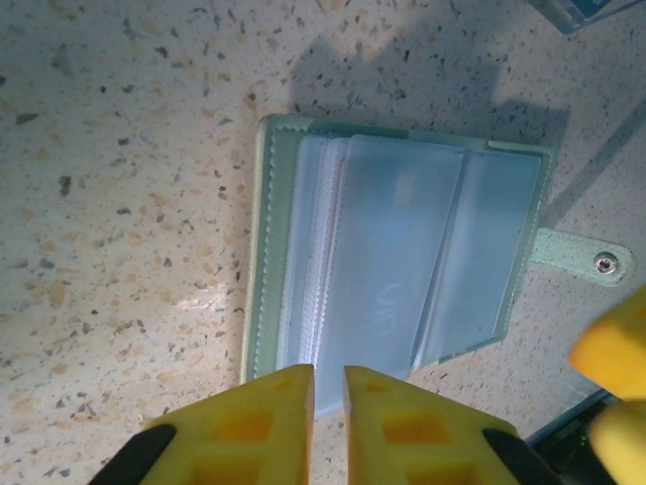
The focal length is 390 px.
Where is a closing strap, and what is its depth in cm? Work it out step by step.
Pixel: (580, 259)
Edges: (577, 277), (589, 237)
Span in pixels = sqrt((589 - 577)^2 + (277 - 237)^2) = 42 px
Physical span: about 2.1 cm
Depth = focal length * physical span / span in pixels = 390 * 2.1 / 42 = 19.5 cm
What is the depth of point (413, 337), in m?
0.157
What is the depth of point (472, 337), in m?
0.195
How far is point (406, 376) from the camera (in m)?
0.164
